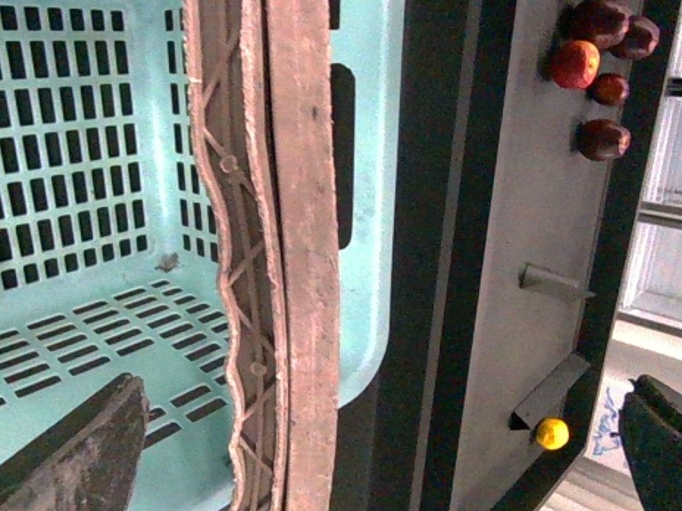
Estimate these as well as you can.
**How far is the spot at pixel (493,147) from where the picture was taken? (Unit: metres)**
0.713

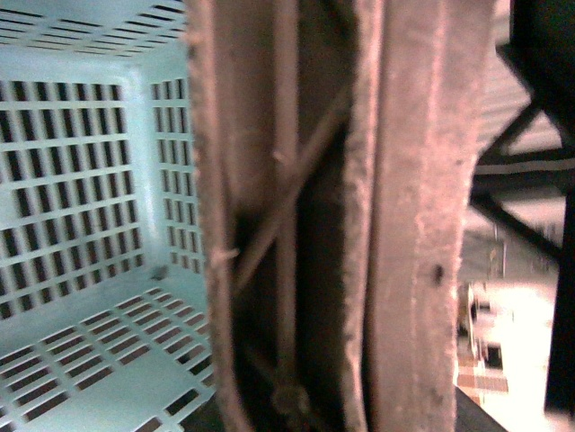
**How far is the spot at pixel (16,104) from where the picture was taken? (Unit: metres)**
0.250

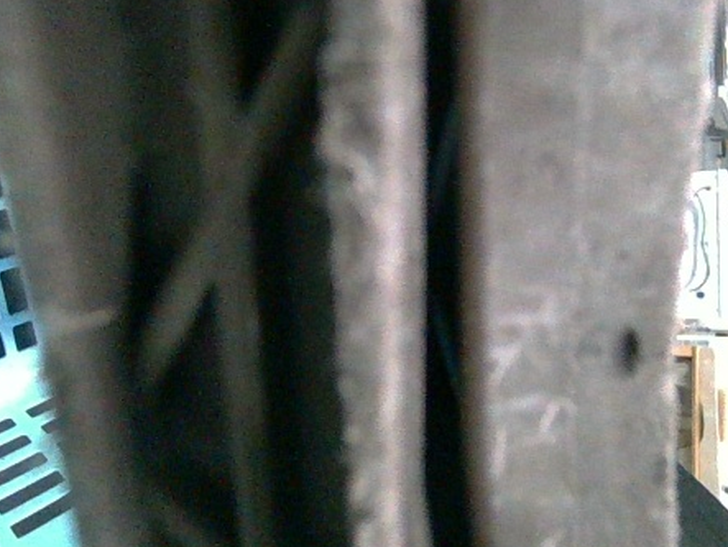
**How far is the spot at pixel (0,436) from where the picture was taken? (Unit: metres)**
0.299

